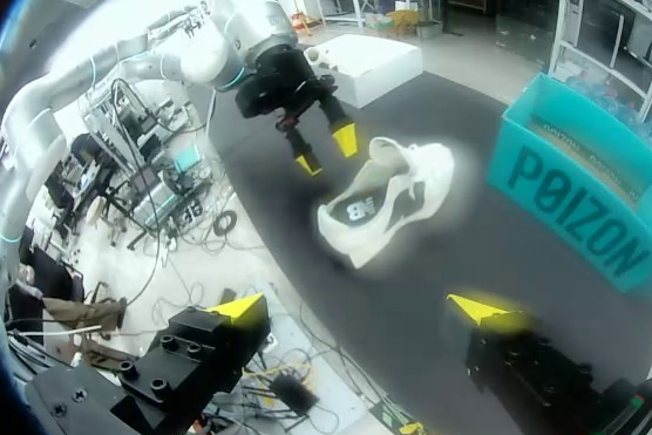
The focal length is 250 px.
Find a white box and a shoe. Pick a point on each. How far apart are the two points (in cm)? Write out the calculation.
White box: pixel (373, 56), depth ~ 70.7 cm
Shoe: pixel (399, 189), depth ~ 35.6 cm
Difference in the image plane ~ 47.4 cm
Depth difference = 70.7 - 35.6 = 35.1 cm
Straight-line distance = sqrt(difference in the image plane**2 + depth difference**2) = sqrt(47.4**2 + 35.1**2) = 59.0 cm
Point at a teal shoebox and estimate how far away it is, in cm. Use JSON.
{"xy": [569, 162], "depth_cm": 26.2}
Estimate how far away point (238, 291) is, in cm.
121.4
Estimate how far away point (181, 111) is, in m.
2.778
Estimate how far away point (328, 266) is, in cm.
41.1
